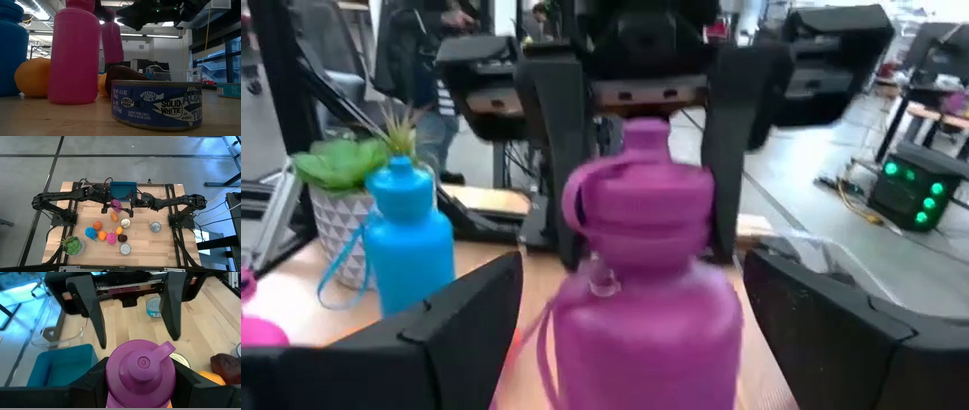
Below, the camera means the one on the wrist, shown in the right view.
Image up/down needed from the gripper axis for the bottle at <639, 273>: down
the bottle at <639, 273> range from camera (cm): 13
